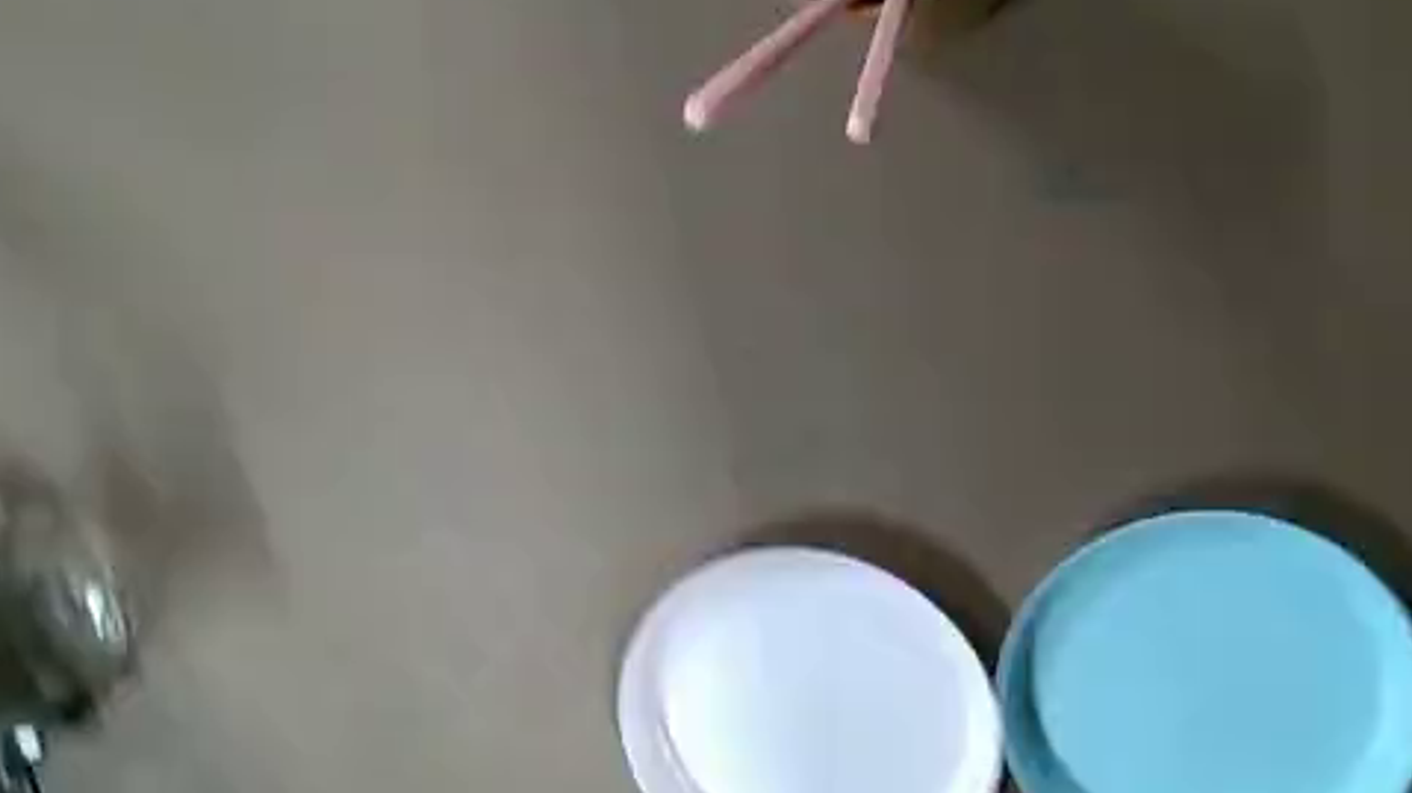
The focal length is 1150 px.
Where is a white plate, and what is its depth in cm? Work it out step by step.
Pixel: (809, 726)
Opposite edges: (620, 726), (997, 726)
Apparent size = 997 - 620 = 377 px
Actual size ≈ 18.5 cm
Depth = focal length × actual size / apparent size = 1150 × 18.5 / 377 = 56.4 cm
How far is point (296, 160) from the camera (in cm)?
53.8
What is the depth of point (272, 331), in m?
0.564
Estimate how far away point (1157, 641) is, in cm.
51.2
